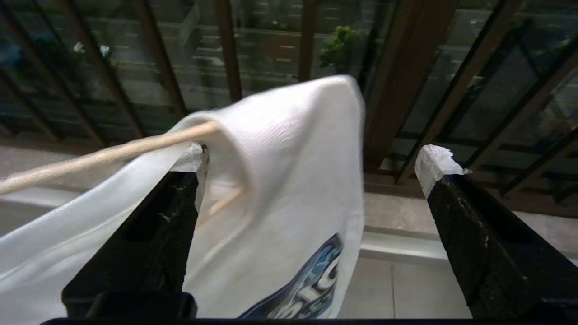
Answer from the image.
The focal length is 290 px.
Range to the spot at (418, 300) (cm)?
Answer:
83.5 centimetres
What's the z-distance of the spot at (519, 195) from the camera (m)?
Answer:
0.666 metres
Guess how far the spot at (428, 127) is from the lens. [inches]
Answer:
22.7 inches
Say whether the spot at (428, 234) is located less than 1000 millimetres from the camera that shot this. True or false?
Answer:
true
